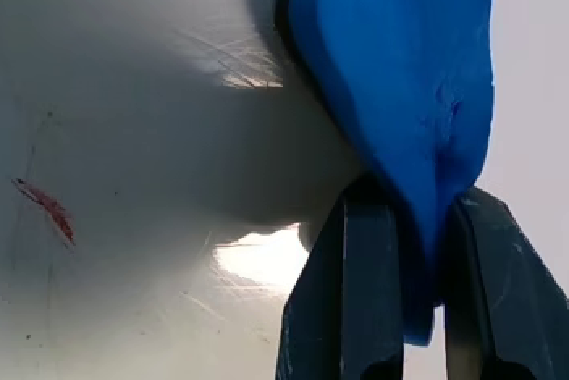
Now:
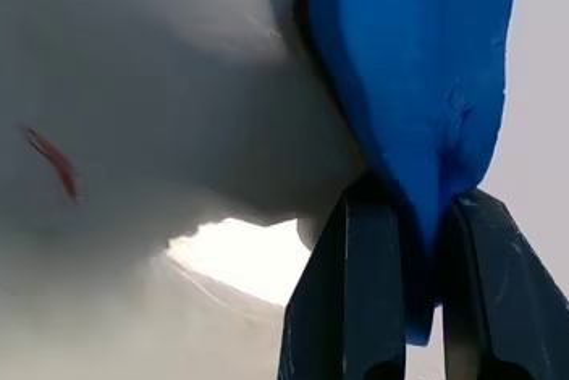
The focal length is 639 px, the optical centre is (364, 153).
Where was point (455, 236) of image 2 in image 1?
on the gripper
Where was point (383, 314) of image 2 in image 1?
on the gripper
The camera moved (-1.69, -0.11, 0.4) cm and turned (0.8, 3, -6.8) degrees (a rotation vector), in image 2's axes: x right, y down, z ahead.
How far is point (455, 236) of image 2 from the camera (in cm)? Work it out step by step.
Match in image 1: it moves with the camera, so can't triangulate
Depth by eye ~ 10.5 cm
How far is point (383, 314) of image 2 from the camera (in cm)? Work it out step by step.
Match in image 1: it moves with the camera, so can't triangulate
Depth by eye ~ 8.4 cm
